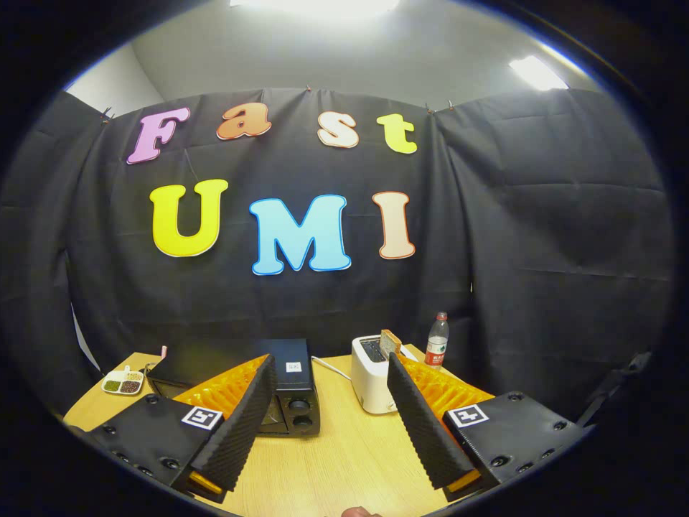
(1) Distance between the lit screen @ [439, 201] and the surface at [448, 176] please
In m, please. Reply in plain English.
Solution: I can't answer that: there isn't a lit screen in the photo.
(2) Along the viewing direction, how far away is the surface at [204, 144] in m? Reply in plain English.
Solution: Approximately 0.774 metres.
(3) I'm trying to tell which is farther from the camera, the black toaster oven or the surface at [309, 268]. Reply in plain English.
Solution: The surface at [309, 268] sits farther back.
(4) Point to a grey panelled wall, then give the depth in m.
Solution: This image doesn't seem to have a grey panelled wall in it.
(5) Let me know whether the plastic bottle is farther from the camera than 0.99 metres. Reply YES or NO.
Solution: NO.
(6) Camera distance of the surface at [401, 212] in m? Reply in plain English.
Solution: Approximately 0.997 metres.
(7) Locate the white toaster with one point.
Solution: [370, 373]
